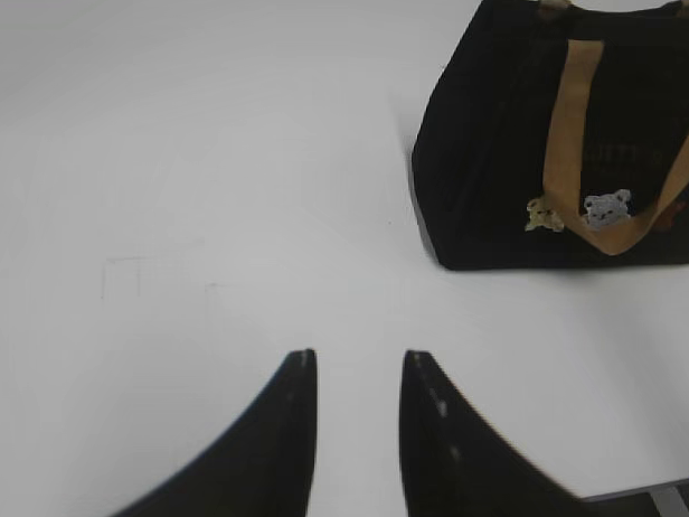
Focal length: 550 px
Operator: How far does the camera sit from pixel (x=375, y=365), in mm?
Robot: about 353 millimetres
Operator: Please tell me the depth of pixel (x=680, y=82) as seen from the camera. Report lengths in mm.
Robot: about 328 millimetres
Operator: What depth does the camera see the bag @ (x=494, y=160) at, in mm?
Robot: about 360 millimetres
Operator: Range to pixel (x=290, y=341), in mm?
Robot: about 359 millimetres
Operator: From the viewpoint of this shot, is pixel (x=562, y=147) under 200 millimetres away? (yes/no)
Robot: no
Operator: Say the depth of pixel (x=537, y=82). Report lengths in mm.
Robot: about 325 millimetres
